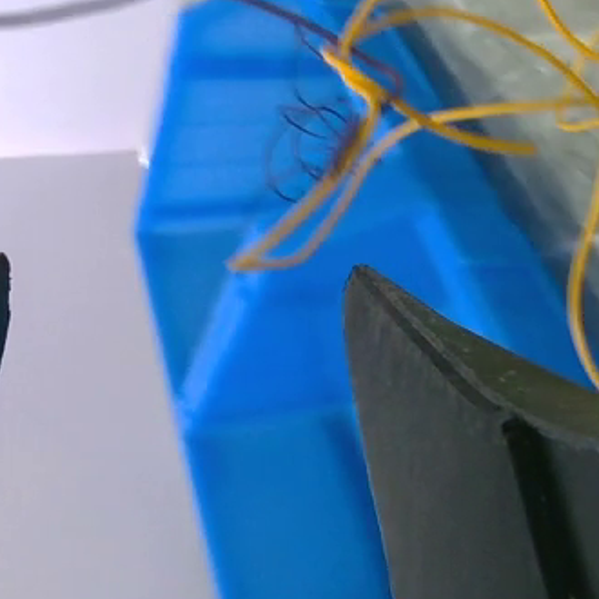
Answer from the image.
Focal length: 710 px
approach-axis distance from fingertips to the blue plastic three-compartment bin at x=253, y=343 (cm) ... 8.3
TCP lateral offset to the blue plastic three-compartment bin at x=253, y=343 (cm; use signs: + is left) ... -2.8
